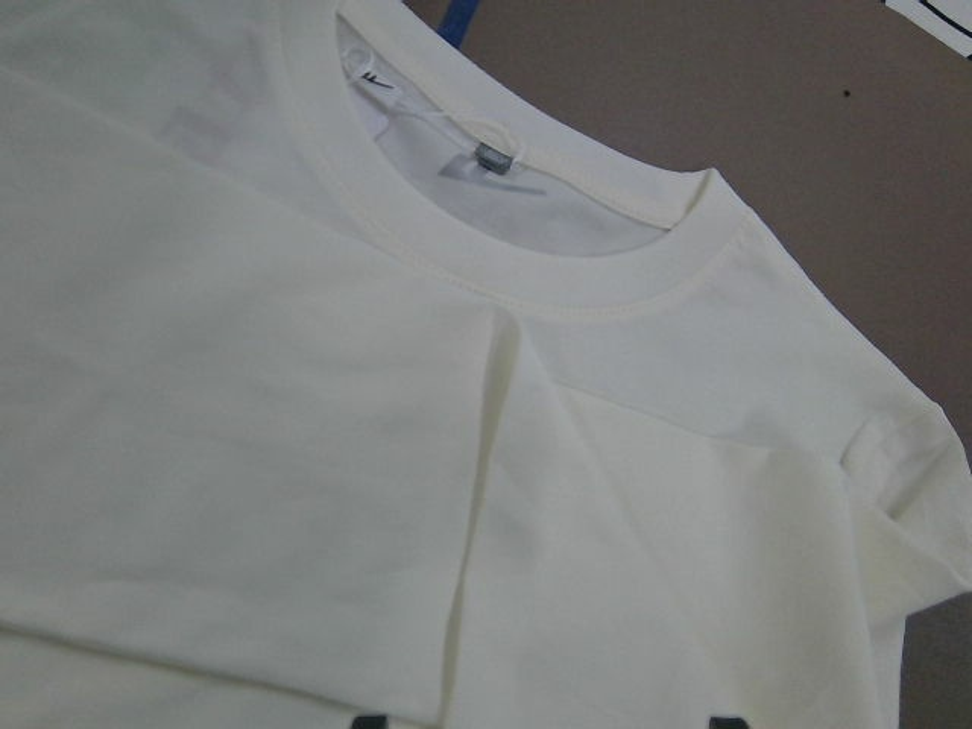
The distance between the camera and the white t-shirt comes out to 0.219 m.
